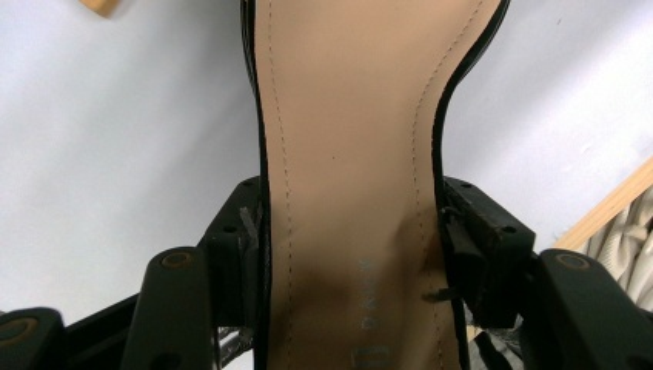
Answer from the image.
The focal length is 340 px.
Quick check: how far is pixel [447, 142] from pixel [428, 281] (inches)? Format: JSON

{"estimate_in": 4.1}

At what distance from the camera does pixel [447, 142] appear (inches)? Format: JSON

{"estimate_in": 6.6}

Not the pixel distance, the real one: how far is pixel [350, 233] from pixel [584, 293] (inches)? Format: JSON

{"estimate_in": 1.8}

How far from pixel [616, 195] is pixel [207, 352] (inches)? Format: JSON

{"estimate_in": 8.6}

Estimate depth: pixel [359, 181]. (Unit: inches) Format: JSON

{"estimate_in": 3.3}

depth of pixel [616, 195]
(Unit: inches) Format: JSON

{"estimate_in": 7.1}

